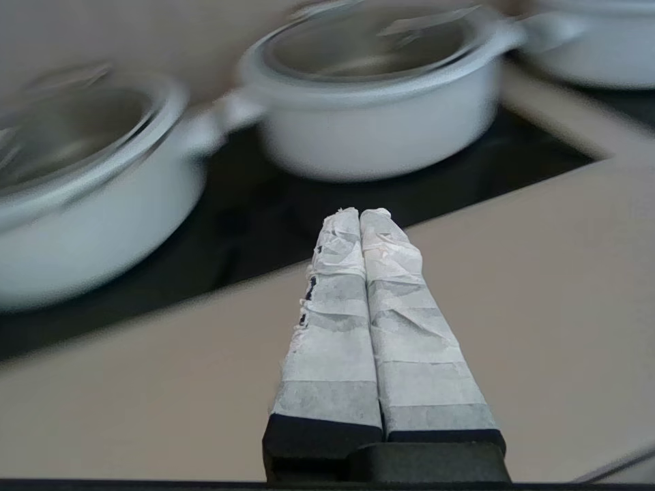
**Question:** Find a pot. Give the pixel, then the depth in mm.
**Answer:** column 376, row 129, 511 mm

